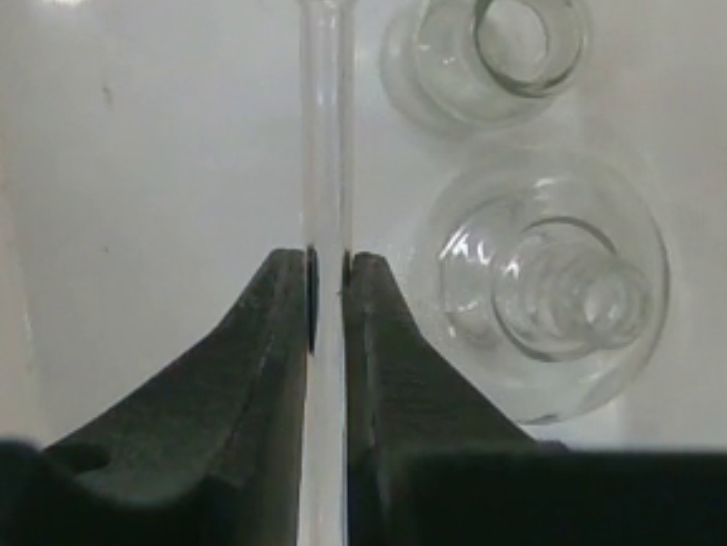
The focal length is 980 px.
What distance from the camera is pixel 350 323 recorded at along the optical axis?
0.11 meters

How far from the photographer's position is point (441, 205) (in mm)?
313

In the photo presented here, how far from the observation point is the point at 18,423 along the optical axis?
30.1 centimetres

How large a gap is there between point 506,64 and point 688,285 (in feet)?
0.31

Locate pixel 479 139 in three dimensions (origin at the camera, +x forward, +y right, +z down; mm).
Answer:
(323, 39, -45)

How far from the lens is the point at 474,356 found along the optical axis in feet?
0.91

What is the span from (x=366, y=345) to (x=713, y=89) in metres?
0.19

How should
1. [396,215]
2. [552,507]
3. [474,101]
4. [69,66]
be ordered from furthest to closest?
[396,215], [69,66], [474,101], [552,507]

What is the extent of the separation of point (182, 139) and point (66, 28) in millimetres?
49

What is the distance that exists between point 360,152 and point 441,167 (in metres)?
0.03

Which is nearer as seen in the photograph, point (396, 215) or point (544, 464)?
point (544, 464)

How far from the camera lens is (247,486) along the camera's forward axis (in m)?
0.07

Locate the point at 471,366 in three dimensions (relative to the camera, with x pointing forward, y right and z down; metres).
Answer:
(0.277, 0.030, 0.025)

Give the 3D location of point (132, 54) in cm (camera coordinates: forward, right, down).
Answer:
(30.0, -7.2, -6.8)

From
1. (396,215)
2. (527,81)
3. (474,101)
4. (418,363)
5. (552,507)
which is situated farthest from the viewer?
(396,215)

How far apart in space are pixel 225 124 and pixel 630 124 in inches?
5.02

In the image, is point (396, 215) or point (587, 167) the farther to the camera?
point (396, 215)

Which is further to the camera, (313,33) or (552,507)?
(313,33)

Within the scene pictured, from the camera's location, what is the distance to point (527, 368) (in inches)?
10.60

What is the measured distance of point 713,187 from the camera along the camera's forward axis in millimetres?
268

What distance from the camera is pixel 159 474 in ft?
0.24

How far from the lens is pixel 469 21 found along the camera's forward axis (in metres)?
0.24

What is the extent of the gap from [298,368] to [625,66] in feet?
0.73
